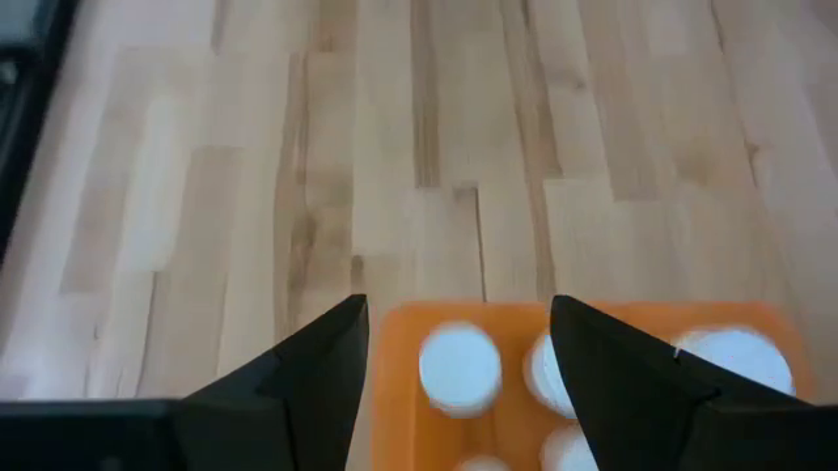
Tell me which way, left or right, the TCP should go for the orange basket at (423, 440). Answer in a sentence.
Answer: Pretty sure it's left.
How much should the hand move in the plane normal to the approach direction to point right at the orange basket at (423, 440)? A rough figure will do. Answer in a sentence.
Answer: The gripper should go 1 cm left and 14 cm down.
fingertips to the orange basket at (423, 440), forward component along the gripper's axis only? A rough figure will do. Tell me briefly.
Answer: 9 cm along the approach axis.
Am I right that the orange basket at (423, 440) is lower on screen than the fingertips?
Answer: Yes.
